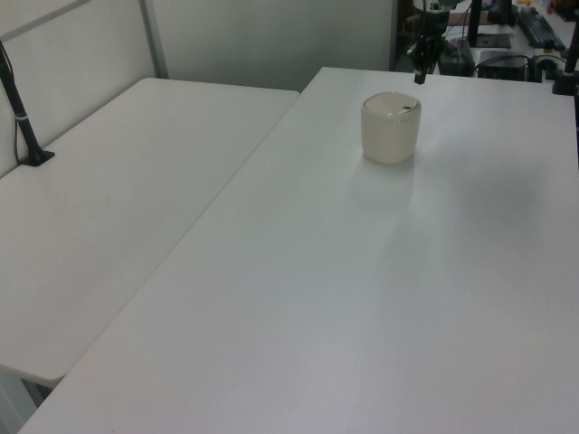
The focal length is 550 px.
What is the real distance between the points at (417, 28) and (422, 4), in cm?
5.7
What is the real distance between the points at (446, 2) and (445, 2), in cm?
0.2
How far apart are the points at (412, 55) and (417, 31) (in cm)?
5.2
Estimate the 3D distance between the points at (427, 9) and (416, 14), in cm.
4.0
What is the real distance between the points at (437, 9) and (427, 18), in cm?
3.0
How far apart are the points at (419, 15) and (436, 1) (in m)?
0.054
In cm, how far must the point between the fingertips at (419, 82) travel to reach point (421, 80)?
1.6
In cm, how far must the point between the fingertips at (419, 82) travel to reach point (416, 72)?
3.1
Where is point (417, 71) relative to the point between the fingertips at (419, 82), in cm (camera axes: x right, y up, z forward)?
-1.0, 1.9, -2.5
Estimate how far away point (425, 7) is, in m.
1.167
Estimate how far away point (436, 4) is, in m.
1.154
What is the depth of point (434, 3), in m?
1.153
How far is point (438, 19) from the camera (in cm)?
118.1
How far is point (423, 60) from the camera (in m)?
1.260
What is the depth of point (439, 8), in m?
1.160
